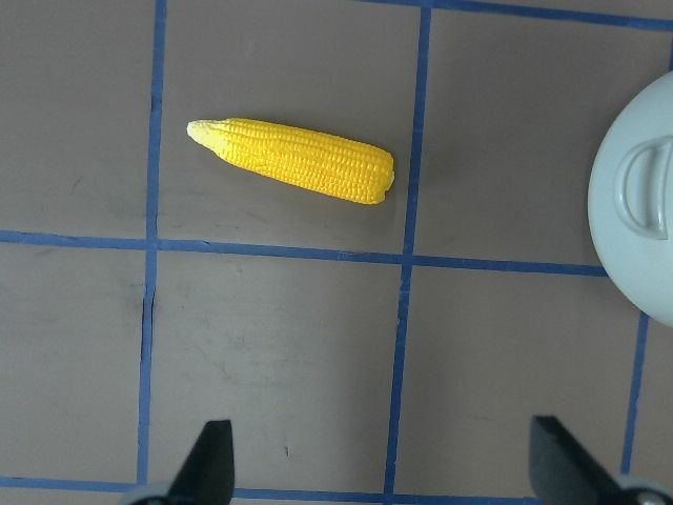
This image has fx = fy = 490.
(1) What move do the gripper fingers need, in their own frame, to reach the lid? [centimeters] Answer in JSON. Use signs: + is right and down and forward.
Solution: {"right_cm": 20.8, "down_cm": -8.8, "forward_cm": 21.5}
(2) What's the distance from the claw tips to the corn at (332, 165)? [centimeters] Answer in JSON.
Solution: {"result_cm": 27.9}
